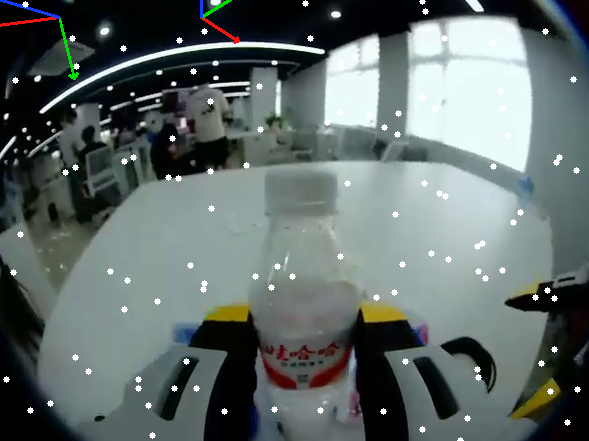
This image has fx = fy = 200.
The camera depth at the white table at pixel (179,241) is 0.40 m.
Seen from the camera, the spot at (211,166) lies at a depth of 2.37 m.
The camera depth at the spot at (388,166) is 1.11 m.
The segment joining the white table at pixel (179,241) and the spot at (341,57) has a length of 4.33 m.
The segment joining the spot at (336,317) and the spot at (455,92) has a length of 2.66 m.
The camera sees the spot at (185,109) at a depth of 2.02 m.
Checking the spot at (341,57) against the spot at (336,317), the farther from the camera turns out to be the spot at (341,57).
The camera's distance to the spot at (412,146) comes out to 2.25 m.
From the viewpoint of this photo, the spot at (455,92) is 1.41 m away.
